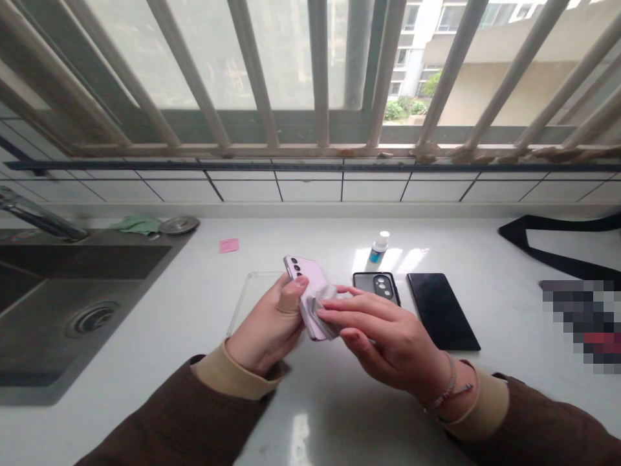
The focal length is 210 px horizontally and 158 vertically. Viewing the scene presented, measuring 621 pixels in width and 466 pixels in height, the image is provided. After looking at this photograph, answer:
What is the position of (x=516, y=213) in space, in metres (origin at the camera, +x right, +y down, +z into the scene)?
(0.518, -0.066, 0.470)

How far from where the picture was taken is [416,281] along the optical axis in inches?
14.59

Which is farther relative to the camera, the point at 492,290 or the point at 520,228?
the point at 520,228

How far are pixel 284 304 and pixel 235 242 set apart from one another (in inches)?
11.98

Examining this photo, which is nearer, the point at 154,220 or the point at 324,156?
the point at 324,156

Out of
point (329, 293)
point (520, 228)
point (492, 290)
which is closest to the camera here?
point (329, 293)

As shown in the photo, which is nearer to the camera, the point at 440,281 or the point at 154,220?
the point at 440,281

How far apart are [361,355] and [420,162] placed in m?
0.448

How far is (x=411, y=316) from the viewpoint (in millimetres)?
216

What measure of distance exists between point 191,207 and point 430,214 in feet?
1.996

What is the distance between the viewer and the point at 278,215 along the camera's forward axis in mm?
537

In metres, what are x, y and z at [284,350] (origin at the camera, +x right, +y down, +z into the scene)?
(-0.030, 0.185, 0.249)

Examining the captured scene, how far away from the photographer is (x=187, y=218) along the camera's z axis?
1.865 ft

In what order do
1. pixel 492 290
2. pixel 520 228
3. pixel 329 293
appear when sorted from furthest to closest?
pixel 520 228 → pixel 492 290 → pixel 329 293

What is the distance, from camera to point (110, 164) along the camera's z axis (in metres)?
0.484

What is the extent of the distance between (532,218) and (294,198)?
0.604 m

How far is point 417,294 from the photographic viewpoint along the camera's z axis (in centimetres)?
35.1

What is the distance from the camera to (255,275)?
16.50 inches

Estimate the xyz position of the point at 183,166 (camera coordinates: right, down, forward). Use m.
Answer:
(-0.266, -0.187, 0.472)

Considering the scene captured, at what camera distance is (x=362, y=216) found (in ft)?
1.666

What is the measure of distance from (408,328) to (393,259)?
0.801ft

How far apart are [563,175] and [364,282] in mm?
540

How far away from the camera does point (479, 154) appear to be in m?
0.384
